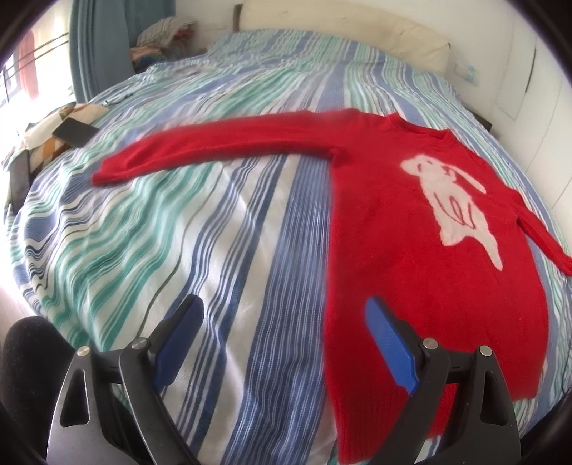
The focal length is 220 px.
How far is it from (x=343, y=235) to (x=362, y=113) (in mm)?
289

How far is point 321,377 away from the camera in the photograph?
10.9 cm

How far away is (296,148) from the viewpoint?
0.245m

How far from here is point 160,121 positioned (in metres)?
0.309

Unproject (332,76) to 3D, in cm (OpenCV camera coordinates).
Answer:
(17.8, -57.1, 62.3)

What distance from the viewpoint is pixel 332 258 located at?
0.159m

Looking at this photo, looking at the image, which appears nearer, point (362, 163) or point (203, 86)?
point (362, 163)

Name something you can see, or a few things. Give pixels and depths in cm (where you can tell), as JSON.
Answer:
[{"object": "cream headboard", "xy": [343, 21]}, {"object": "red sweater", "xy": [410, 229], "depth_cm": 18.2}, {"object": "striped bed", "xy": [186, 229], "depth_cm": 16.8}]

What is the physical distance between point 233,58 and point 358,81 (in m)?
0.673

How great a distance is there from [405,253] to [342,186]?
92 mm

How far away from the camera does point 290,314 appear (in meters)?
0.136

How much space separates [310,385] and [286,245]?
0.101 metres

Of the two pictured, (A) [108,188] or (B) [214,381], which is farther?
(A) [108,188]

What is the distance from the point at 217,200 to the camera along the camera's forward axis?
19.0cm

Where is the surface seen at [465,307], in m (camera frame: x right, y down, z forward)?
(0.155, 0.061, 0.131)

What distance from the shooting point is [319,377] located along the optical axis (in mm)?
109

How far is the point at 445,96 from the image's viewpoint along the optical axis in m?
0.768

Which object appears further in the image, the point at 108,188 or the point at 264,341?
the point at 108,188
